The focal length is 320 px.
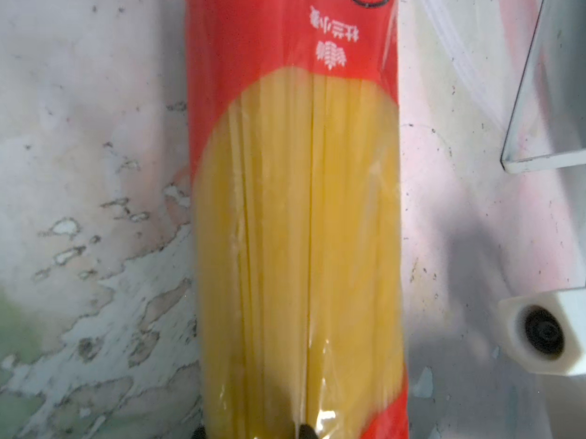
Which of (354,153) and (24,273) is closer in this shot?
(24,273)

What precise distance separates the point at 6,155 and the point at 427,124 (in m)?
0.189

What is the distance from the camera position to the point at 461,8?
22.0 cm

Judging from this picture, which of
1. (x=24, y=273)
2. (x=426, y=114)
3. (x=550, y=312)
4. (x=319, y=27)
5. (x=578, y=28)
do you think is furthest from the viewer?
(x=578, y=28)

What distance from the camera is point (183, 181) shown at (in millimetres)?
95

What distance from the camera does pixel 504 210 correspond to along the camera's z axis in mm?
263

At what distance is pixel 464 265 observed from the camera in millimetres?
218

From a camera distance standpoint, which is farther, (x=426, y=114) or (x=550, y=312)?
(x=426, y=114)

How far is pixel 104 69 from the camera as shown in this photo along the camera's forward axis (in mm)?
83

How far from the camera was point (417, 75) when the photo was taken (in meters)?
0.186

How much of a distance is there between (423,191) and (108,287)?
0.536 ft

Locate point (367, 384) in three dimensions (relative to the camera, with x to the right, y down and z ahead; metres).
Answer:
(0.022, 0.047, 0.096)

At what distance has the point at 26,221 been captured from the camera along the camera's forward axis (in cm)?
6.8

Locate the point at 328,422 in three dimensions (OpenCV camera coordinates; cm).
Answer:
(1.0, 5.4, 8.6)

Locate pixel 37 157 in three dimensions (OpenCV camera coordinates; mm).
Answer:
(-61, -14, 71)

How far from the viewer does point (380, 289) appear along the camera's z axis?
0.351 ft

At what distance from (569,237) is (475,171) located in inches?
9.20

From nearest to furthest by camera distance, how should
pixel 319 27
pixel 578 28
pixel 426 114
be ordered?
1. pixel 319 27
2. pixel 426 114
3. pixel 578 28

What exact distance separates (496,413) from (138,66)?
1.021 ft

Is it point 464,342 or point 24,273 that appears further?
point 464,342

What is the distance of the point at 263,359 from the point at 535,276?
0.323 metres

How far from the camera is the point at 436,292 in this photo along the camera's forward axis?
19.3cm
